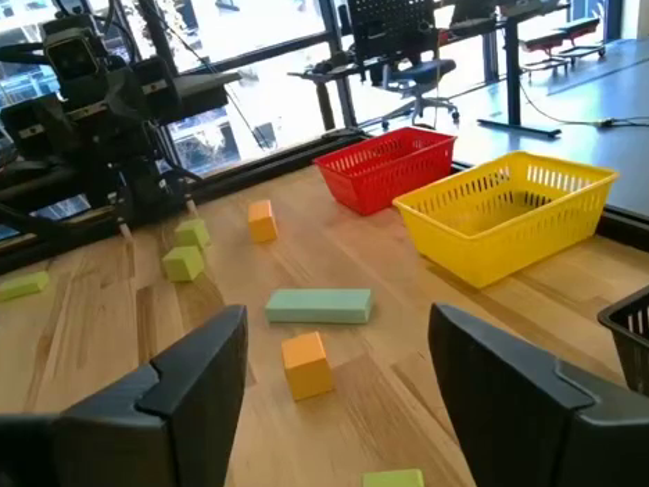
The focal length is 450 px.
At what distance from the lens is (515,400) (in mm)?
72

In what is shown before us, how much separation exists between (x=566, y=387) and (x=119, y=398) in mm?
64

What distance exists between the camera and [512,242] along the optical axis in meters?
0.356

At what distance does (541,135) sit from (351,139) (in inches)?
109.45

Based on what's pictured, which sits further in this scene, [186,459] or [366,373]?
[366,373]

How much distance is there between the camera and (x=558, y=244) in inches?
15.21

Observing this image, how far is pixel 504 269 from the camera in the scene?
370 millimetres

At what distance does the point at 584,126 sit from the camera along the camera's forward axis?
309.6 cm

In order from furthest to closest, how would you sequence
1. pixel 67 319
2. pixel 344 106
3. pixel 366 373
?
pixel 344 106 → pixel 67 319 → pixel 366 373

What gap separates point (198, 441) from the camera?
69 millimetres

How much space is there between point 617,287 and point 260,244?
0.353 metres

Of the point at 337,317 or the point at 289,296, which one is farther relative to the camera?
the point at 289,296

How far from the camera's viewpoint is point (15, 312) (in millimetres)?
512

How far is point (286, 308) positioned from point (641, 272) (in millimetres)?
276

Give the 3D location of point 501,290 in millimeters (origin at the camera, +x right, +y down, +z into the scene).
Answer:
(141, 38, 365)

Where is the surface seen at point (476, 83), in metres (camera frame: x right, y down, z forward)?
(1.264, -1.333, 3.813)

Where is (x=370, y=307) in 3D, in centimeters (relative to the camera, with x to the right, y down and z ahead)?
(3.9, 5.4, 38.1)

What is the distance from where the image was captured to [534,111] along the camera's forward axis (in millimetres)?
3545

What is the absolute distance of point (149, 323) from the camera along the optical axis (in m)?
0.431

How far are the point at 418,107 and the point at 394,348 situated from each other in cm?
342.6

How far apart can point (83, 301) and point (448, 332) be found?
507 mm

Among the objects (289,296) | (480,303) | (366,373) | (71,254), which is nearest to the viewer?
(366,373)
